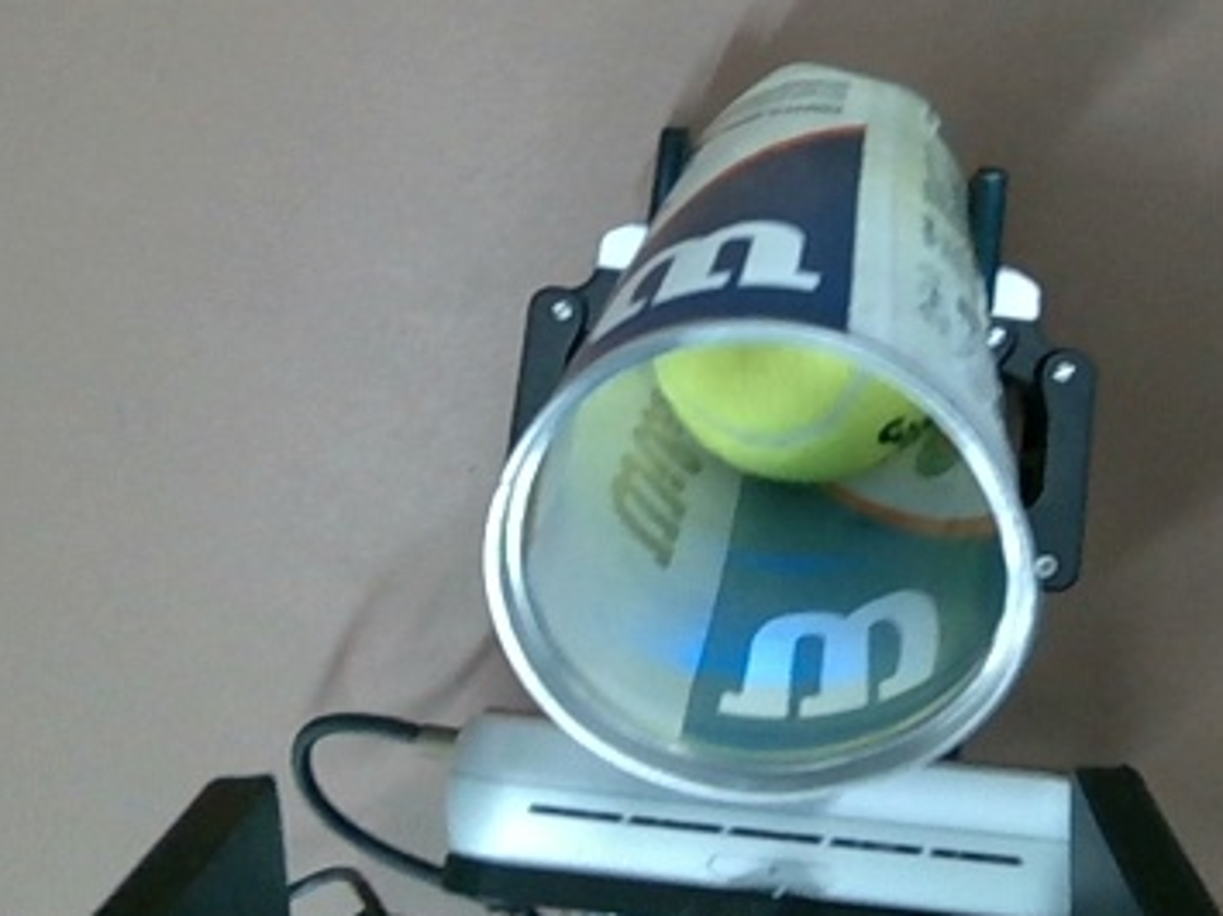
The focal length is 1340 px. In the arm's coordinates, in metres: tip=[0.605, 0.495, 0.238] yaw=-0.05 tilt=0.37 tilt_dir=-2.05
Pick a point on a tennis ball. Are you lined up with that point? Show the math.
Tennis ball: at (763, 414)
Spot straight below the gripper: (779, 427)
Offset right in the image: about -0.003 m
Offset up in the image: about 0.003 m
Image right, in the arm's axes = (cos(yaw), sin(yaw)) = (cos(-0.05), sin(-0.05)) = (0.999, -0.050)
Image up, in the arm's axes = (-sin(yaw), cos(yaw)) = (0.050, 0.999)
Move = offset right * image right + offset up * image up = -0.003 * (0.999, -0.050) + 0.003 * (0.050, 0.999) = (-0.003, 0.003) m
Target = tip + move = (0.605, 0.495) + (-0.003, 0.003) = (0.602, 0.498) m
Distance to move = sqrt((-0.003)^2 + 0.003^2) = 0.004 m
Lined up (within 0.02 m)? 0.004 < 0.02, so yes
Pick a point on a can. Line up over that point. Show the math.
Can: at (745, 638)
Spot straight below the gripper: (779, 427)
Offset right in the image: about -0.001 m
Offset up in the image: about -0.021 m
Image right, in the arm's axes = (cos(yaw), sin(yaw)) = (cos(-0.05), sin(-0.05)) = (0.999, -0.050)
Image up, in the arm's axes = (-sin(yaw), cos(yaw)) = (0.050, 0.999)
Move = offset right * image right + offset up * image up = -0.001 * (0.999, -0.050) + (-0.021) * (0.050, 0.999) = (-0.002, -0.021) m
Target = tip + move = (0.605, 0.495) + (-0.002, -0.021) = (0.603, 0.474) m
Distance to move = sqrt((-0.002)^2 + (-0.021)^2) = 0.021 m
Lined up before the move (within 0.02 m)? 0.021 >= 0.02, so no
